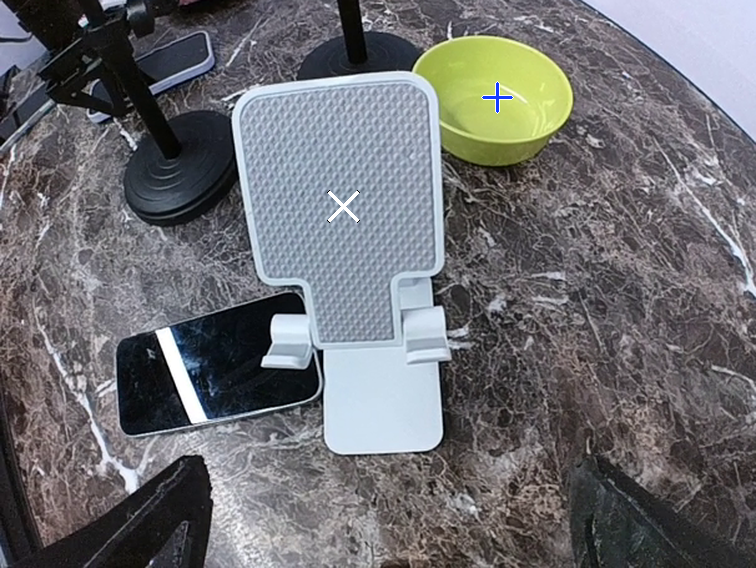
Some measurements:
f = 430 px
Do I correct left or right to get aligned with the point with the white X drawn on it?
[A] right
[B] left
[B]
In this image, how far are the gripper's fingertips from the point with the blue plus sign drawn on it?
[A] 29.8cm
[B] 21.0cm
[A]
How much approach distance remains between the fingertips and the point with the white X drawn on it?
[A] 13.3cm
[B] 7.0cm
[B]
